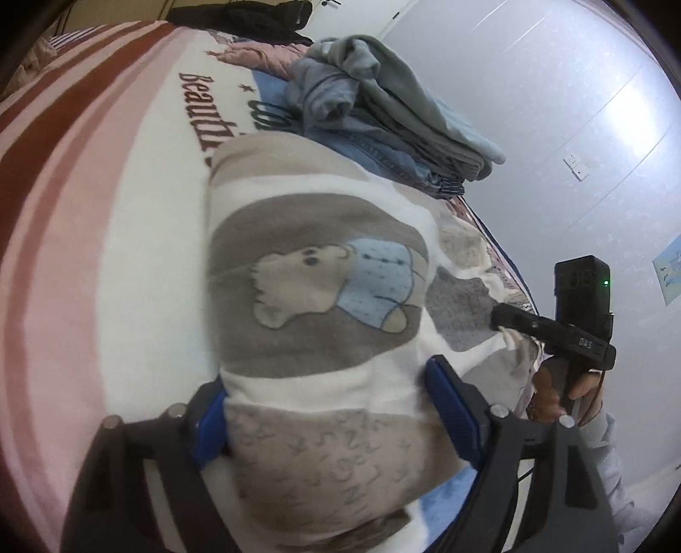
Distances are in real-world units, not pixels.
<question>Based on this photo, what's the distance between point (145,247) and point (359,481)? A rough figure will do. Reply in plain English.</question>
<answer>In the real scene, point (145,247) and point (359,481) are separated by 0.14 meters, point to point.</answer>
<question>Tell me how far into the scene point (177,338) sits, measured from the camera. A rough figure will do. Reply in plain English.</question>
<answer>In camera coordinates, point (177,338) has a depth of 0.10 meters.</answer>
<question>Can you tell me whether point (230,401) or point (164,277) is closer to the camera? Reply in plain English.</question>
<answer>Of point (164,277) and point (230,401), the one nearer the lens is point (230,401).</answer>
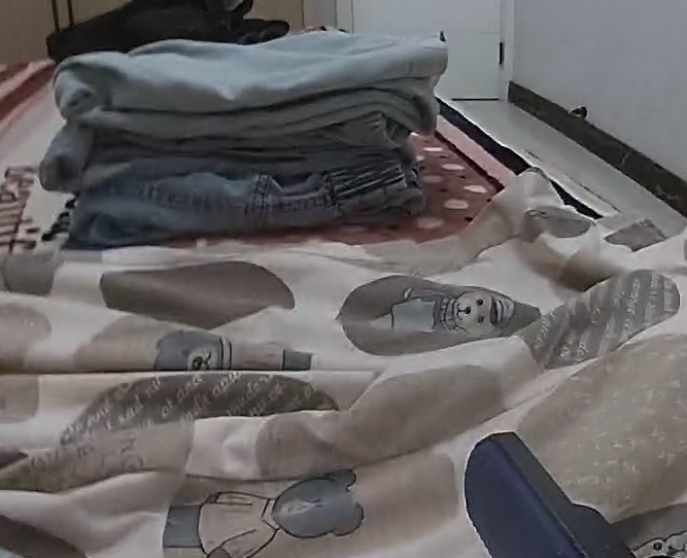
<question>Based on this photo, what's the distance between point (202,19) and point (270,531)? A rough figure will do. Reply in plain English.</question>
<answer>In the real scene, point (202,19) and point (270,531) are separated by 1.01 meters, point to point.</answer>
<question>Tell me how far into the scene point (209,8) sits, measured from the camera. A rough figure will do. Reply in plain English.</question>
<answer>In camera coordinates, point (209,8) has a depth of 1.02 meters.</answer>
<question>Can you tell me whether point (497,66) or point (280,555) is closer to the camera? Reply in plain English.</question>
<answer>Of point (280,555) and point (497,66), the one nearer the lens is point (280,555).</answer>
